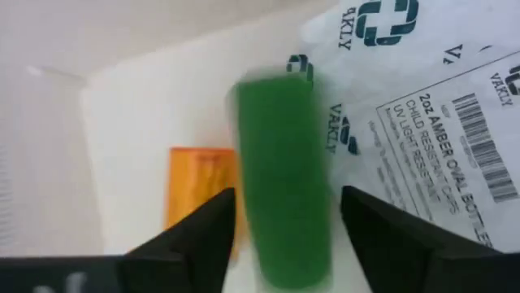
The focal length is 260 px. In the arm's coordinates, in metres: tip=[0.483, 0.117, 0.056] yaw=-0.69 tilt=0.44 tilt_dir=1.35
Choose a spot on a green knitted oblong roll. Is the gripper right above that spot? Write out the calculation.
Green knitted oblong roll: pixel (282, 159)
Spot straight below the gripper: (288, 193)
Offset right in the picture ≈ -0.002 m
Offset up in the picture ≈ 0.015 m
Picture right, in the arm's axes = (cos(yaw), sin(yaw)) = (cos(-0.69), sin(-0.69)) = (0.771, -0.637)
Picture up, in the arm's axes = (-sin(yaw), cos(yaw)) = (0.637, 0.771)
Move = offset right × picture right + offset up × picture up = -0.002 × (0.771, -0.637) + 0.015 × (0.637, 0.771) = (0.008, 0.013) m
Target = tip + move = (0.483, 0.117) + (0.008, 0.013) = (0.491, 0.130) m
Length of the move = √(0.008² + 0.013²) = 0.015 m
Lined up (within 0.02 m)? 0.015 < 0.02, so yes
